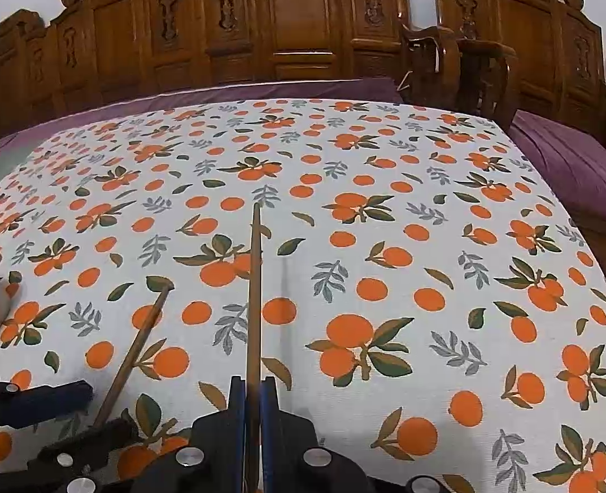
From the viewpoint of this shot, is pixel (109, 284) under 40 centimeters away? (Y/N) Y
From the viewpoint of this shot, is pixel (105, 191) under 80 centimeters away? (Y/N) Y
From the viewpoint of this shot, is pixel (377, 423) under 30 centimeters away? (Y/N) Y
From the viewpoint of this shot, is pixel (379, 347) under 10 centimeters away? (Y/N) N
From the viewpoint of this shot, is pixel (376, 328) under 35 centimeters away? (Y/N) Y
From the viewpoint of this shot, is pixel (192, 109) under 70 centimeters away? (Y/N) Y
